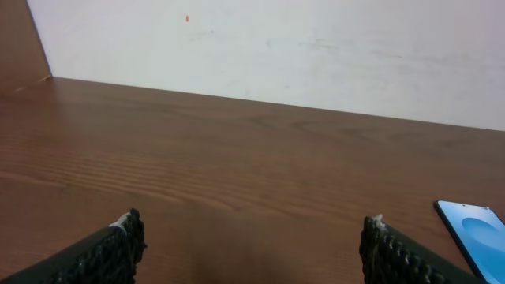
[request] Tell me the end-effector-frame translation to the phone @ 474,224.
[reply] Measured from the fingertips in the tool frame, the phone @ 474,224 lies 28 centimetres to the right, 16 centimetres down and 17 centimetres forward.
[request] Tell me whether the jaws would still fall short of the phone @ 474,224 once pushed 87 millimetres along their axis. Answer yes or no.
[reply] yes
